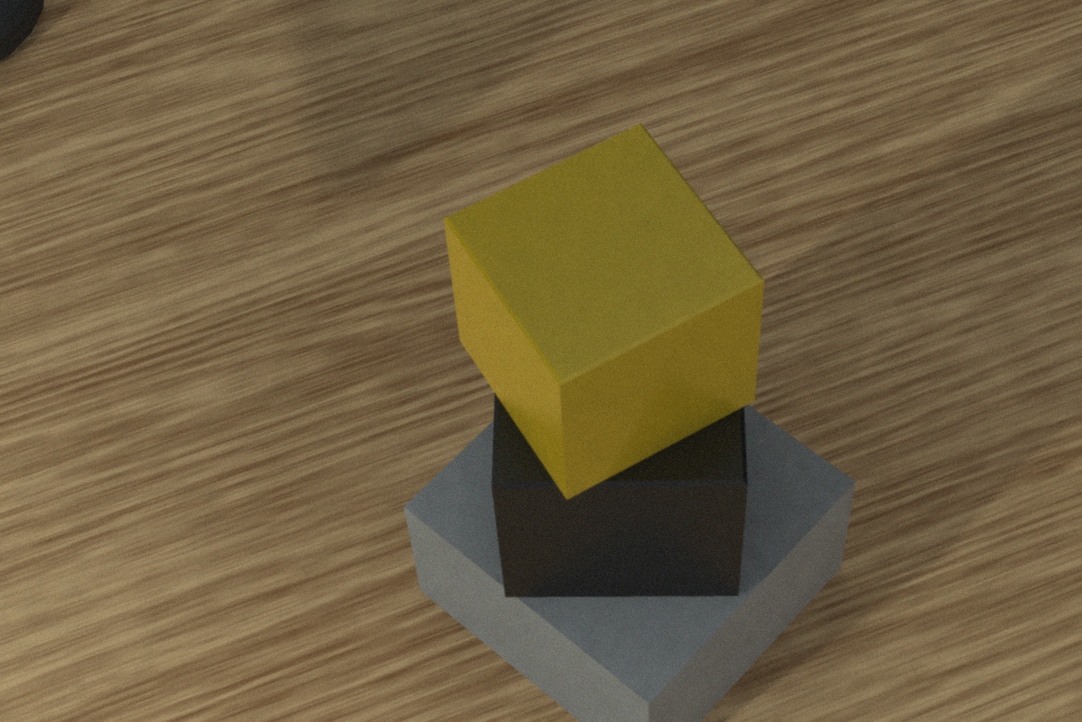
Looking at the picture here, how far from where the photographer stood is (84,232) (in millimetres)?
490

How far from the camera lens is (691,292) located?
33.4cm

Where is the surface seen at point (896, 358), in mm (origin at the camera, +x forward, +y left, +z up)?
(462, -77, 1)

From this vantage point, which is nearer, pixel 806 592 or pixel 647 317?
pixel 647 317

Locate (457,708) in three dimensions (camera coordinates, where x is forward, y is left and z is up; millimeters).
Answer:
(423, 16, -69)

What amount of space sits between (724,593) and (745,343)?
0.064 m

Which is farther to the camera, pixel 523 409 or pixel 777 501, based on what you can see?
pixel 777 501

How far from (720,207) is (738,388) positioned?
13.4 cm

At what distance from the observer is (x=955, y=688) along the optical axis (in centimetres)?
42.1

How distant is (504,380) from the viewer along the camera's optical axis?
35.8 centimetres

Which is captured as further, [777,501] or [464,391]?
[464,391]

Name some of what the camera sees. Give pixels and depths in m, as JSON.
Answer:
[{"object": "cube", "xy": [605, 308], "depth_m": 0.333}]

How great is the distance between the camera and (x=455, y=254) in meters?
0.348

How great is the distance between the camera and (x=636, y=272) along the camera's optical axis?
336 millimetres

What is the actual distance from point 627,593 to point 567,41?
17.1cm

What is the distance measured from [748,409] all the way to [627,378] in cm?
8.4

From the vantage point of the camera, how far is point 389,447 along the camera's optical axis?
456 millimetres

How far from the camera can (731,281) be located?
0.335 meters
